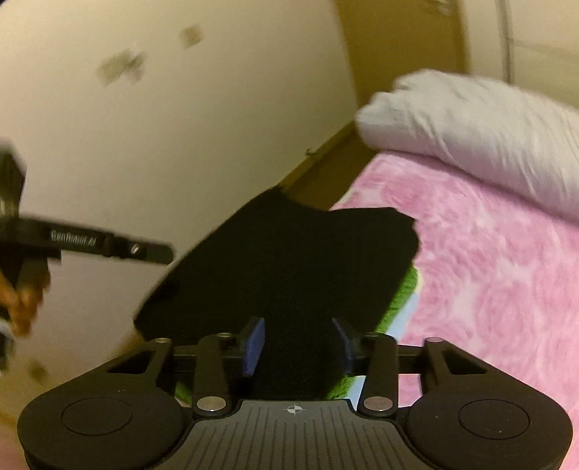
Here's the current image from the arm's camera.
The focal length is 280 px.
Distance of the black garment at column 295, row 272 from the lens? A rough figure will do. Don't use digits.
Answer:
Twenty-nine centimetres.
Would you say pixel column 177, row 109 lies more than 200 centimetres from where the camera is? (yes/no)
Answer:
No.
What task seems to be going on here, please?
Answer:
The gripper seems to be handling a piece of dark fabric beside a bed, perhaps to move it or tidy it up.
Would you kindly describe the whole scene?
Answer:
This looks like a bedroom, with a pink patterned bed and puffy white bedding on the right and a plain pale wall on the left. A black gripper is at the bottom of the view, with a piece of black fabric just beyond it and some bright green and pale blue material showing at the fabric's edge. Another dark mechanical device reaches in from the left, and there is a brown, door-like panel in the background.
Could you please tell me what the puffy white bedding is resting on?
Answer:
On the bed with the pink patterned cover.
